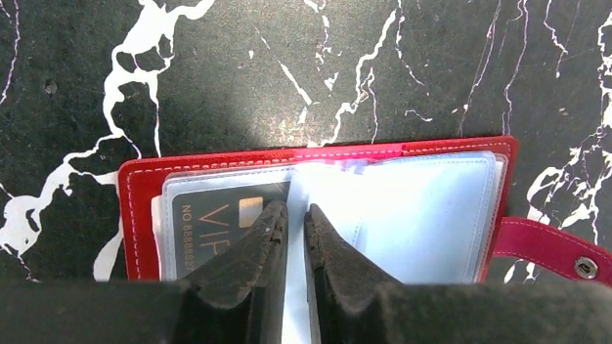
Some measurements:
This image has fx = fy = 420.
Input: How far left or right should I steer the arm to line up with the dark VIP credit card?
(1) 27 millimetres to the left
(2) 27 millimetres to the right
Output: 1
